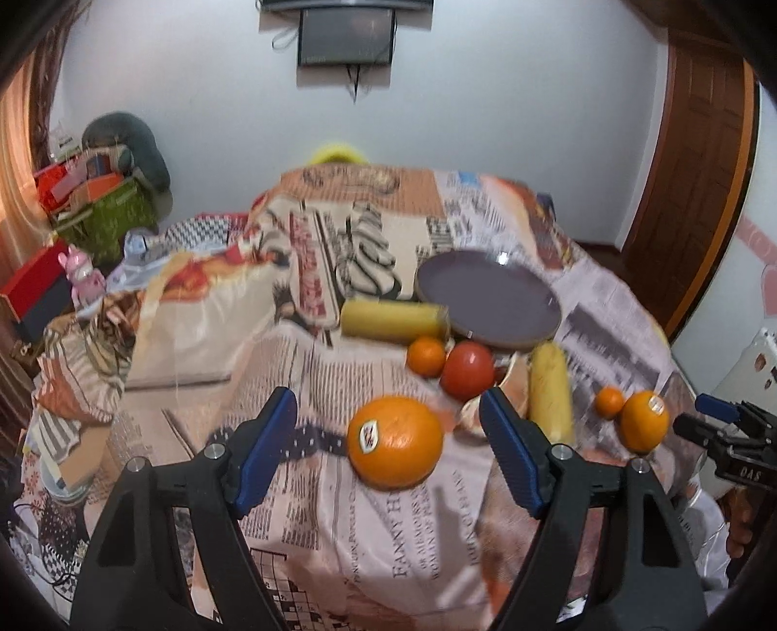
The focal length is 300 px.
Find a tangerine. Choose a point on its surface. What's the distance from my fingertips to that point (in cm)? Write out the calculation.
Where the fingertips would meet: at (388, 390), depth ≈ 13.1 cm
Tangerine: at (426, 357), depth ≈ 26.7 cm
Ahead = object depth − fingertip depth = 26.7 − 13.1 = 13.6 cm
Right of the fingertips ≈ 3.4 cm
Down from the fingertips ≈ 0.5 cm
Distance = √(ahead² + right² + down²) = √(13.6² + 3.4² + 0.5²) = 14.0 cm
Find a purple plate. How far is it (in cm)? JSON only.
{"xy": [485, 301], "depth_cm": 36.4}
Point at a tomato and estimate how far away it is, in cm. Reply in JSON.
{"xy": [468, 373], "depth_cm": 24.0}
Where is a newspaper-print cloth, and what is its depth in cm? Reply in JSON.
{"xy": [379, 523], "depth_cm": 16.4}
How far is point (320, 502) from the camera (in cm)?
16.8
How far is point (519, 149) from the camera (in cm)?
132.2
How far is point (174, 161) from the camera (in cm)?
104.9
